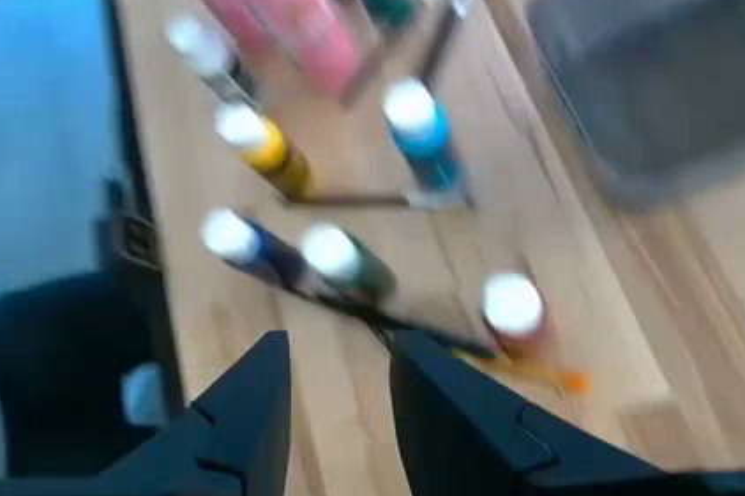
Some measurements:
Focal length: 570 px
Input: If the white cap located at (512, 299) is handed over to where the yellow paint bottle located at (249, 131) sits, which way does it travel in the image, right or left?
Output: Left
Input: Say the yellow paint bottle located at (249, 131) is blown rightward. Does it drift toward the middle or the edge of the image?
Output: The middle
Input: Suppose the lens faces north horizontally: is the white cap located at (512, 299) more to the west or east of the image centre?
Output: East
